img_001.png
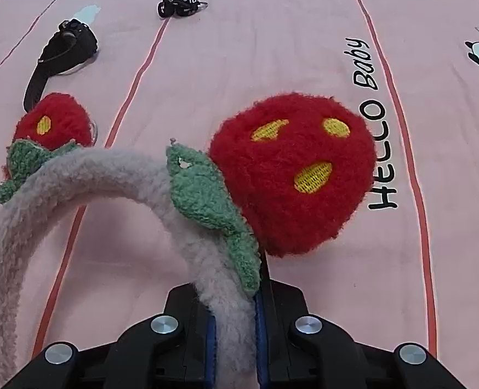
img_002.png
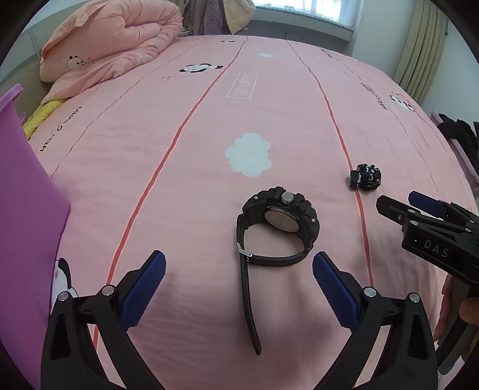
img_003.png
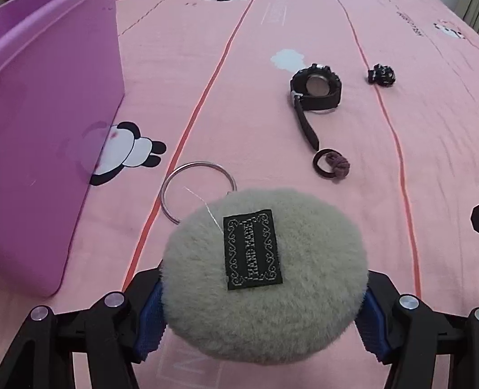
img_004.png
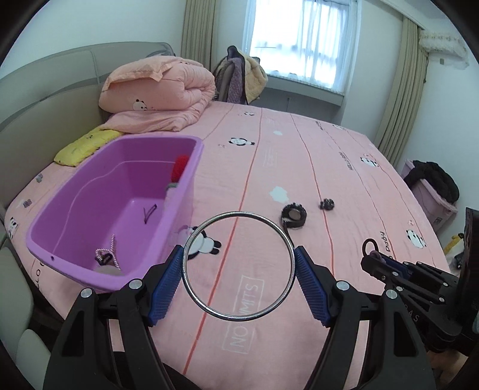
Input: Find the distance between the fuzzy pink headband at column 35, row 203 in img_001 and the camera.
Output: 121mm
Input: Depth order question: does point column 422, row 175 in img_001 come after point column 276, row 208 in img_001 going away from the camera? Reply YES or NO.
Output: YES
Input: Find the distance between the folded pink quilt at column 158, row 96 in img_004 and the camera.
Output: 791mm
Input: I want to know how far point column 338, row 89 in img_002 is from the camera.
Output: 379mm
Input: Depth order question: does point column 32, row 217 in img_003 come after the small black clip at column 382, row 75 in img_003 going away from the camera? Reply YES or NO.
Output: NO
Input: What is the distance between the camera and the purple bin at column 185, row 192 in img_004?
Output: 252mm
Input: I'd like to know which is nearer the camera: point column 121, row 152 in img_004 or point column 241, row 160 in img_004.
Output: point column 121, row 152 in img_004
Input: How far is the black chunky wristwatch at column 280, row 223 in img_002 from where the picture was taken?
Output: 160mm
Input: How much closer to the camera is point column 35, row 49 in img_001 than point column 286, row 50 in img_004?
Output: 1672mm
